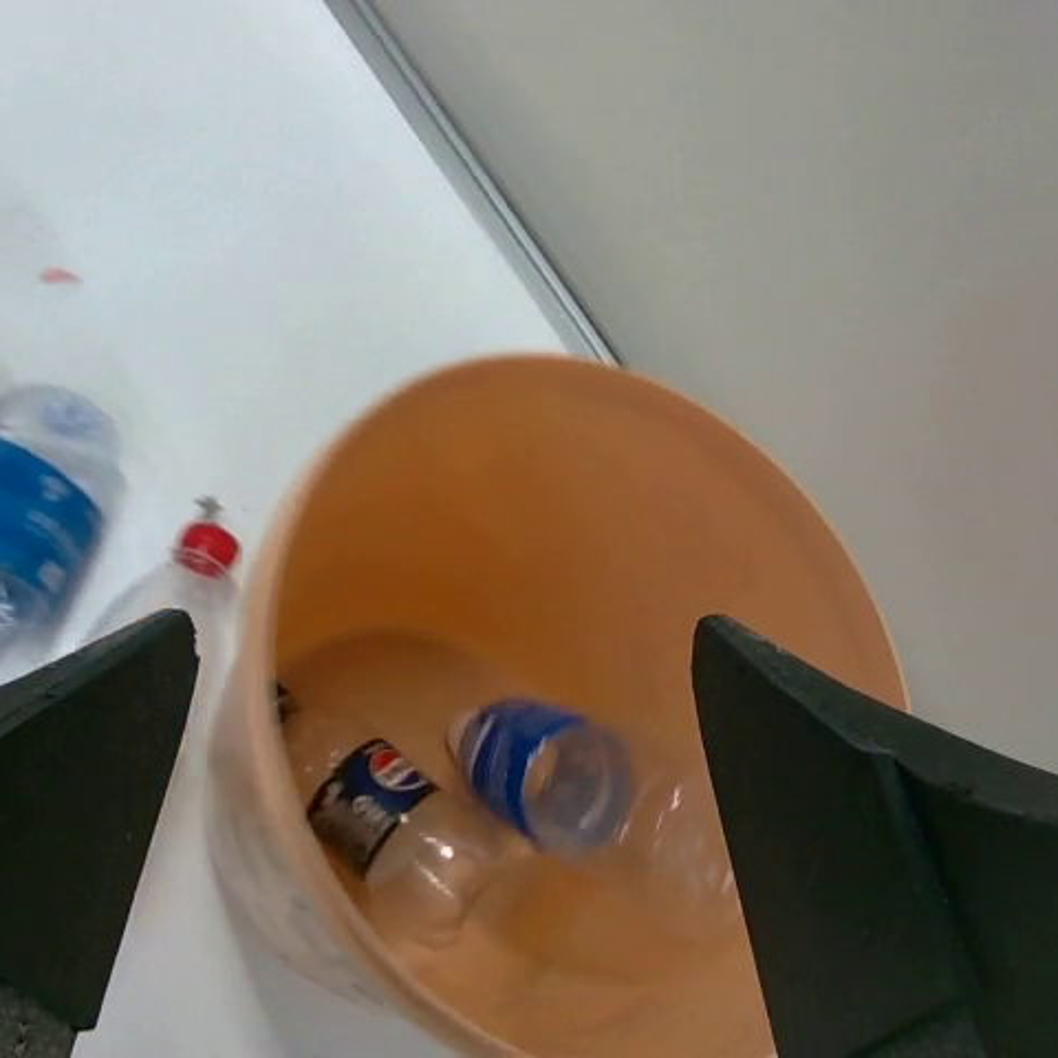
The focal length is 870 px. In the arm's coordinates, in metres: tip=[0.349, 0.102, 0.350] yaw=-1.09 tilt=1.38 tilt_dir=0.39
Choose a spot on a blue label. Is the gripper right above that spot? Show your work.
Blue label: pixel (5, 512)
Spot straight below the gripper: (192, 856)
Error right in the picture ≈ -0.113 m
Error up in the picture ≈ 0.137 m
Picture right, in the arm's axes = (cos(yaw), sin(yaw)) = (cos(-1.09), sin(-1.09)) = (0.462, -0.887)
Picture up, in the arm's axes = (-sin(yaw), cos(yaw)) = (0.887, 0.462)
Move = error right · picture right + error up · picture up = -0.113 · (0.462, -0.887) + 0.137 · (0.887, 0.462) = (0.069, 0.164) m
New position = tip + move = (0.349, 0.102) + (0.069, 0.164) = (0.418, 0.266) m
Distance to move = √(0.069² + 0.164²) = 0.178 m
Lined up (within 0.02 m)? 0.178 ≥ 0.02, so no
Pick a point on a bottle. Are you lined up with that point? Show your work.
Bottle: pixel (594, 794)
Spot straight below the gripper: (192, 856)
Error right in the picture ≈ 0.176 m
Error up in the picture ≈ 0.029 m
Picture right, in the arm's axes = (cos(yaw), sin(yaw)) = (cos(-1.09), sin(-1.09)) = (0.462, -0.887)
Picture up, in the arm's axes = (-sin(yaw), cos(yaw)) = (0.887, 0.462)
Move = error right · picture right + error up · picture up = 0.176 · (0.462, -0.887) + 0.029 · (0.887, 0.462) = (0.107, -0.143) m
New position = tip + move = (0.349, 0.102) + (0.107, -0.143) = (0.456, -0.041) m
Distance to move = √(0.107² + (-0.143)²) = 0.179 m
Lined up (within 0.02 m)? 0.179 ≥ 0.02, so no
